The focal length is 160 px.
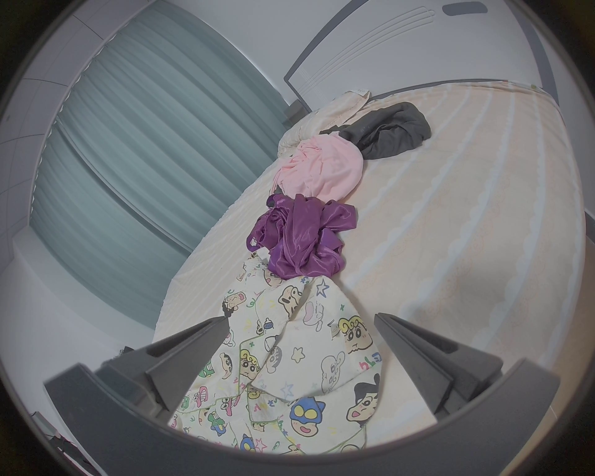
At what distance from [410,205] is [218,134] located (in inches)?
60.65

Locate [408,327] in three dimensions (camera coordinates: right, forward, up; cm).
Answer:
(5.5, 6.3, -4.4)

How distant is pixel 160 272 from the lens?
1439mm

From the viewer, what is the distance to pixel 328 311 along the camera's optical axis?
186 millimetres

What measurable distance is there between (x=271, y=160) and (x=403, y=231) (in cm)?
148.7

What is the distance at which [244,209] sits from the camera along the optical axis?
2.695 feet

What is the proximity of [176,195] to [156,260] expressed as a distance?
2.481 feet

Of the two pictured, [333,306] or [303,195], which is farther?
[303,195]

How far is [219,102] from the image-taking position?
1.055 metres

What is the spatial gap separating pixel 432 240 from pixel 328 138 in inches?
13.10

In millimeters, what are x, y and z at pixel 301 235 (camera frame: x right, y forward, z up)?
(8, 254, 5)

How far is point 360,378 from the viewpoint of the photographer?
0.101m

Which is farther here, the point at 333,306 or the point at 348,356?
the point at 333,306

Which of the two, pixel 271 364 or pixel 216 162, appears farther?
pixel 216 162

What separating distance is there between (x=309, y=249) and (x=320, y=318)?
9.5 centimetres

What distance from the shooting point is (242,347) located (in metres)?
0.214

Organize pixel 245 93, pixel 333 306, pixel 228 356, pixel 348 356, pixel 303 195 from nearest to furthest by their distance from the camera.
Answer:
pixel 348 356
pixel 333 306
pixel 228 356
pixel 303 195
pixel 245 93

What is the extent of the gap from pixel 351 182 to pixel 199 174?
143.6cm

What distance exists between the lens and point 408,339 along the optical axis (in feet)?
0.180

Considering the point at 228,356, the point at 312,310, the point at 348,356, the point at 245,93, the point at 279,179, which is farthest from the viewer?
the point at 245,93

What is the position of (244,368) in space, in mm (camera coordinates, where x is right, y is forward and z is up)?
(-81, 200, -203)

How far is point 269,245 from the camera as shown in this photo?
0.311 meters

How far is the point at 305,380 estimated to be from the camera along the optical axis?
151 mm
